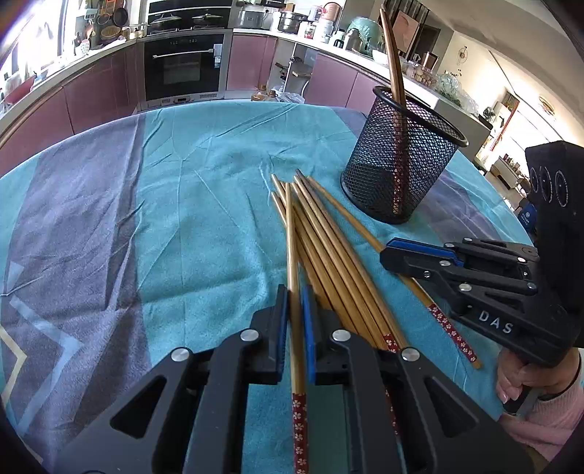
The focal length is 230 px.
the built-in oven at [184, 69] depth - 148.2 centimetres
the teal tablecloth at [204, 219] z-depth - 14.6 centimetres
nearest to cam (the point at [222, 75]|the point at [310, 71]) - the point at [310, 71]
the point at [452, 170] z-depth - 31.3 centimetres
